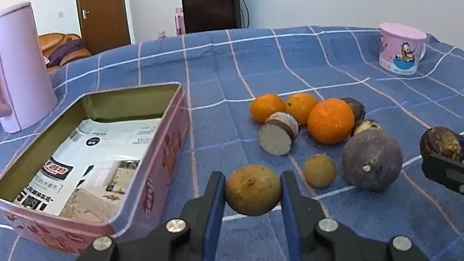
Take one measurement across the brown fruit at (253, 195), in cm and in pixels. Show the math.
Real size ~ 2.4 cm
Edges: (252, 216), (255, 164)
Size in pixels = sqrt((255 - 252)**2 + (216 - 164)**2) = 52 px
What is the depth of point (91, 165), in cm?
21.7
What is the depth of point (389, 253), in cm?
6.1
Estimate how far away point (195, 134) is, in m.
0.27
